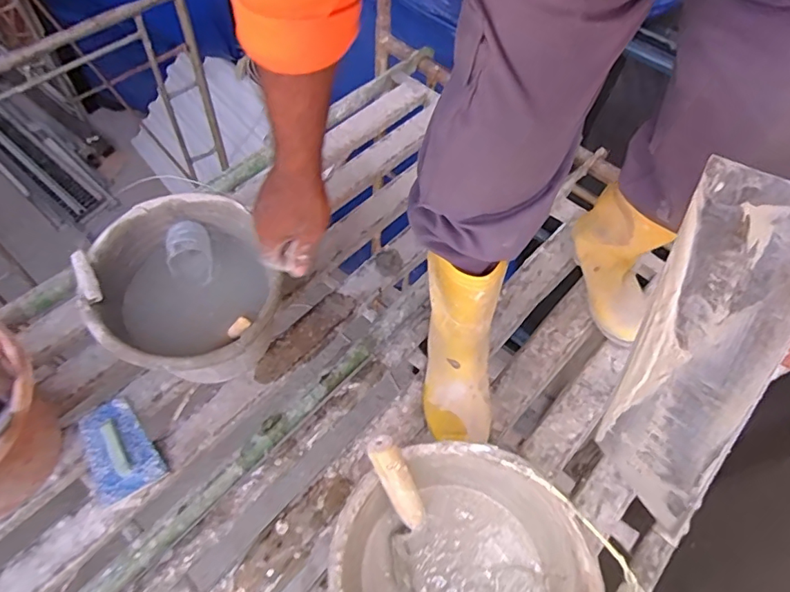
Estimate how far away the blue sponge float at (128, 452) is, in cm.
74.8
